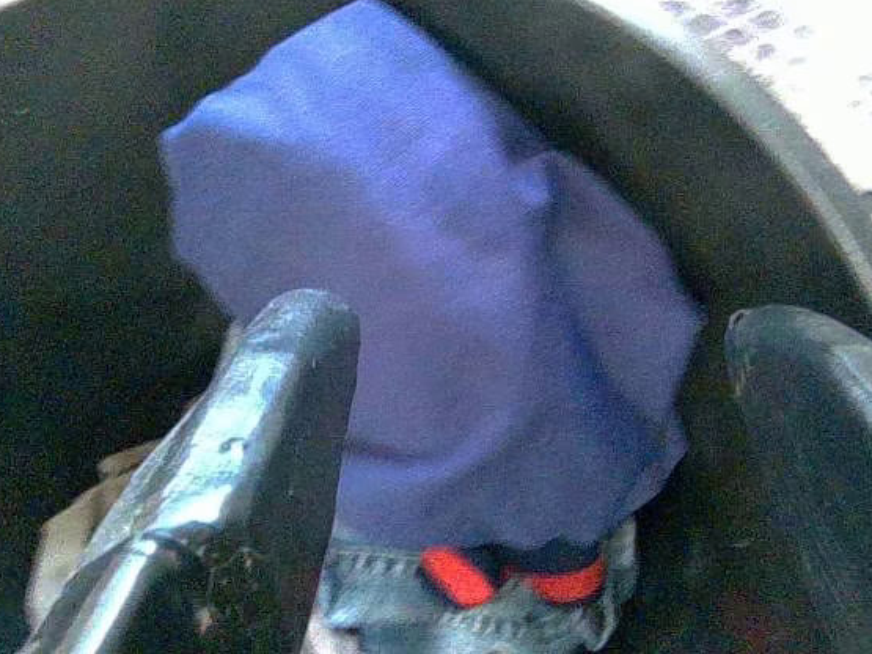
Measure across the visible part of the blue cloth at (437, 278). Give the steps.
Physical size ≈ 15.6 cm
Endpoints: (291, 37), (597, 540)
Apparent size = √((597 - 291)² + (540 - 37)²) = 589 px
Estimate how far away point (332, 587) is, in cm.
22.0
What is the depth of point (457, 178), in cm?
14.6
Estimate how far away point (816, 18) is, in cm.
16.2
